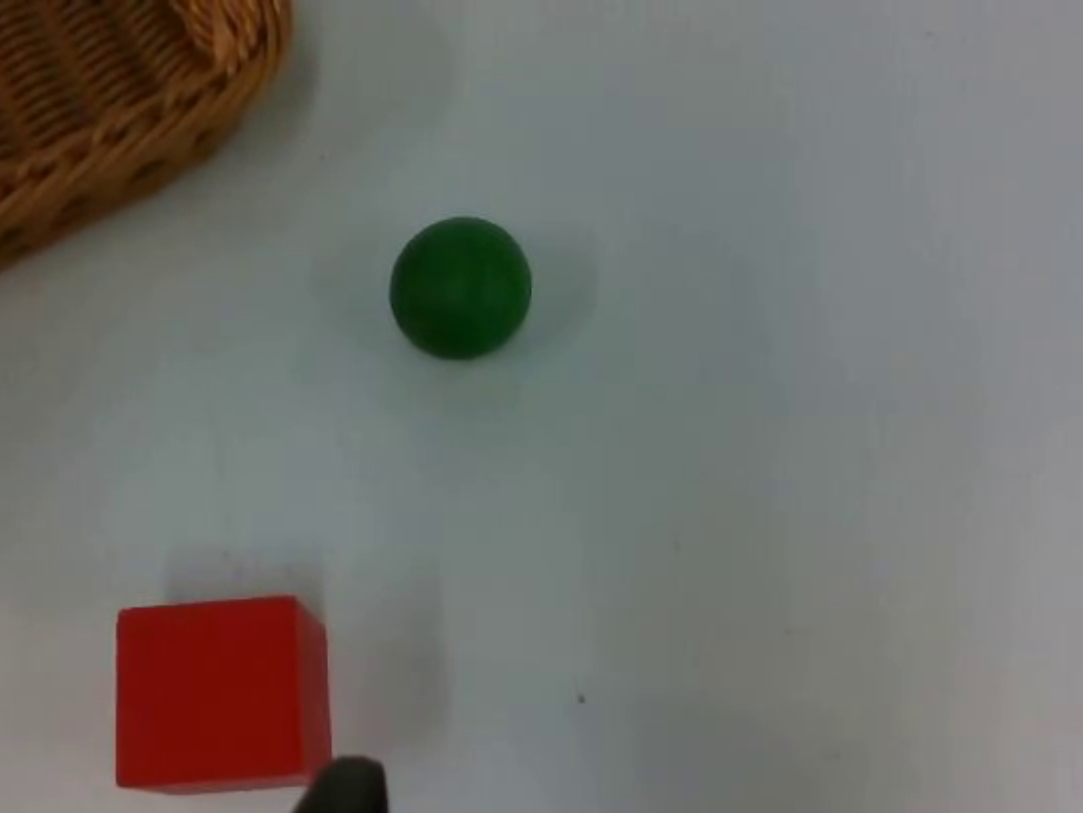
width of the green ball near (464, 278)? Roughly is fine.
4 cm or so.
